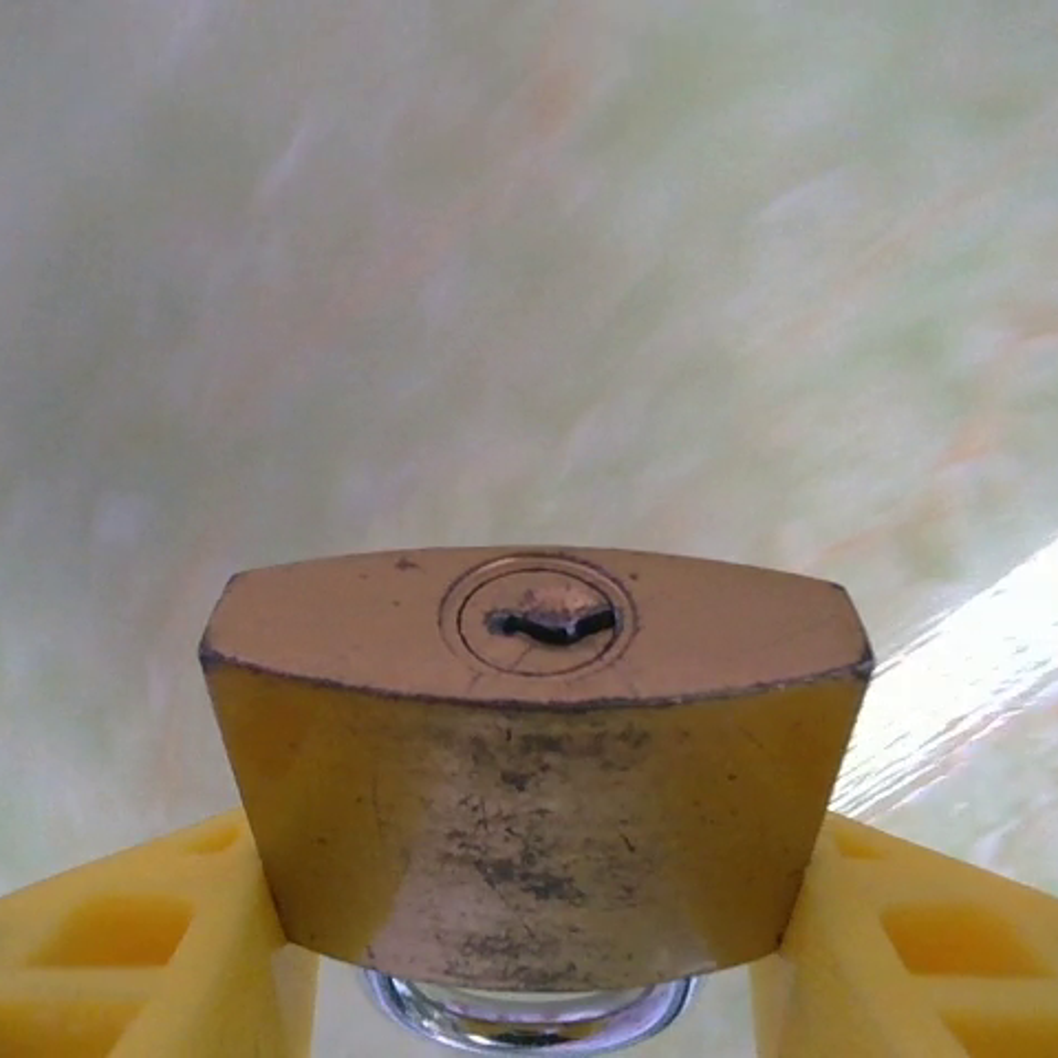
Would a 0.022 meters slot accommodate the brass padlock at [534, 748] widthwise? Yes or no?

No

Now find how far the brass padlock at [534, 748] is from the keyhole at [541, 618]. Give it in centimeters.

About 1 centimeter

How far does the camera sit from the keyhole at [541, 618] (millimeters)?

About 63 millimeters

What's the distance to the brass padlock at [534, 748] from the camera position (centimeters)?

About 6 centimeters

